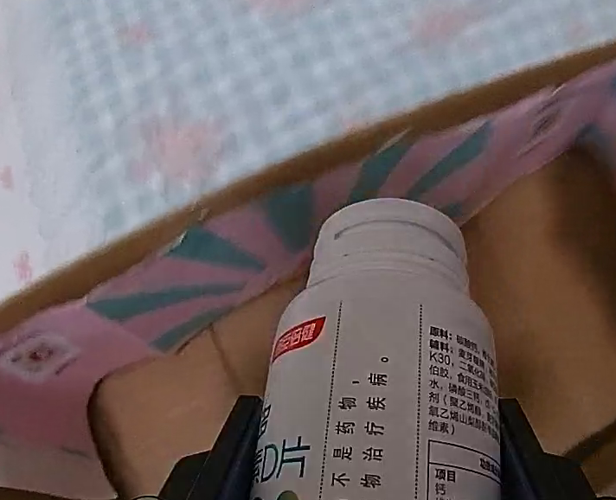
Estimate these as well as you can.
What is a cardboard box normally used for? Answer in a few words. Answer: Storing or shipping things
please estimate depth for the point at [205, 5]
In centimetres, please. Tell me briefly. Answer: About 30.0 centimeters.
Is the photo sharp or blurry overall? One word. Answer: Blurry
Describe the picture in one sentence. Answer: A white bottle with Chinese text on its label is held by a dark gripper over an open cardboard box with a pink and teal pattern, on a pale checked cloth.
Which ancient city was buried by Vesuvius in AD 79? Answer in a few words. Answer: Pompeii
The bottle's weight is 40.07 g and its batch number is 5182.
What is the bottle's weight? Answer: 40.07 g
